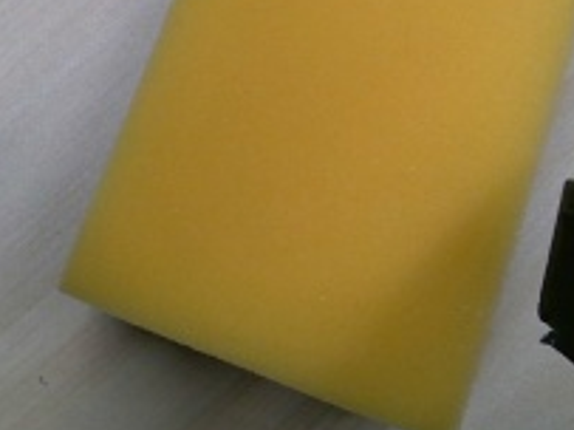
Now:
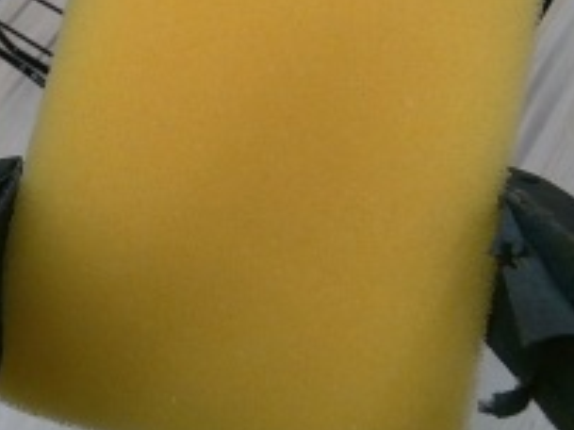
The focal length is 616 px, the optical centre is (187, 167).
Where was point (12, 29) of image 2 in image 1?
out of view
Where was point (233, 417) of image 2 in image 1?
out of view
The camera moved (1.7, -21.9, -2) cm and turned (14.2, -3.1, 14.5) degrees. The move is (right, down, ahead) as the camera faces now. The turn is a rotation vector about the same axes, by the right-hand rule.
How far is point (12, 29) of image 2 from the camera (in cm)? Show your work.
Match in image 1: out of view, so can't triangulate
Depth by eye ≈ 30.0 cm
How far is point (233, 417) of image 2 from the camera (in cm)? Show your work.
Match in image 1: out of view, so can't triangulate
Depth by eye ≈ 8.2 cm
